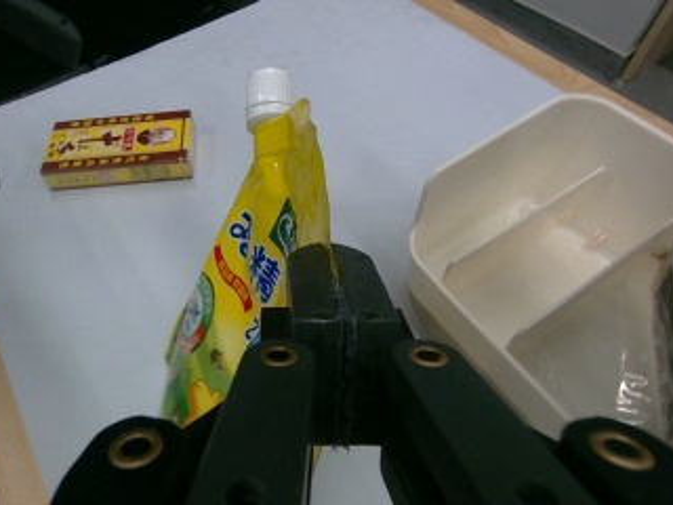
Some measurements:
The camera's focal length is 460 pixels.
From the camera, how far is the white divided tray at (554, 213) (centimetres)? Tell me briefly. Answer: The z-distance from the camera to the white divided tray at (554, 213) is 28.5 cm.
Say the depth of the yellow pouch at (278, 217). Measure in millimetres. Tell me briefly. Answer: The yellow pouch at (278, 217) is at a depth of 154 mm.
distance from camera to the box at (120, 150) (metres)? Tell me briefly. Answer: The z-distance from the camera to the box at (120, 150) is 0.370 m.
